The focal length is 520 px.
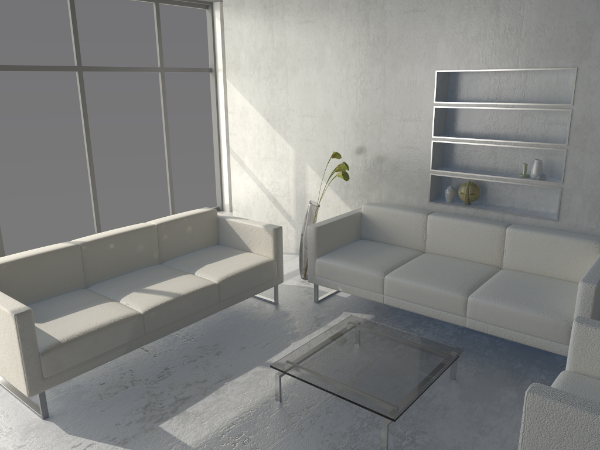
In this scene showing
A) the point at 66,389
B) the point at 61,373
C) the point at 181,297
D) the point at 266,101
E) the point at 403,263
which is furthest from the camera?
the point at 266,101

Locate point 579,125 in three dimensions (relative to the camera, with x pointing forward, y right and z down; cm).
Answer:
(327, 176, -63)

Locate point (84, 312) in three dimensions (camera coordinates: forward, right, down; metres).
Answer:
(2.89, -1.20, 0.48)

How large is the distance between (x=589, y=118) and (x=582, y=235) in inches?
28.8

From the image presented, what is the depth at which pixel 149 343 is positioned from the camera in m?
3.32

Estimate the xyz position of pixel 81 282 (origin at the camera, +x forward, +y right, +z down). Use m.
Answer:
(3.26, -1.37, 0.36)

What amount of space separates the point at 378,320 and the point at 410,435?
122cm

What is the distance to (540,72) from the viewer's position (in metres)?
3.54

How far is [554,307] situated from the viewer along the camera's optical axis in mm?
2897

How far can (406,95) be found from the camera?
396cm

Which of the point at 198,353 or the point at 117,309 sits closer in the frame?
the point at 117,309

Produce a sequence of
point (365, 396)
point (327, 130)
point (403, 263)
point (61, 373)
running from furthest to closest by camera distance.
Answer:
point (327, 130) → point (403, 263) → point (61, 373) → point (365, 396)

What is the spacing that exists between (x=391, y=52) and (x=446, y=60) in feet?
1.48

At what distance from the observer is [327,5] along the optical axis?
13.9 ft

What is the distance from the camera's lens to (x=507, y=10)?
3394mm

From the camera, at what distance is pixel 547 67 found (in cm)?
332

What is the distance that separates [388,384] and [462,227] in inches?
60.8

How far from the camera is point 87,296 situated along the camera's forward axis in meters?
3.11

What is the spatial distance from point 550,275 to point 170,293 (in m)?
2.41

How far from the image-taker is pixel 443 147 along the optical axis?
161 inches

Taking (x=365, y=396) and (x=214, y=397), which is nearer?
(x=365, y=396)

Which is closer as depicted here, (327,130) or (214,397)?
(214,397)

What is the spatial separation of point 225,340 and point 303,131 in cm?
212
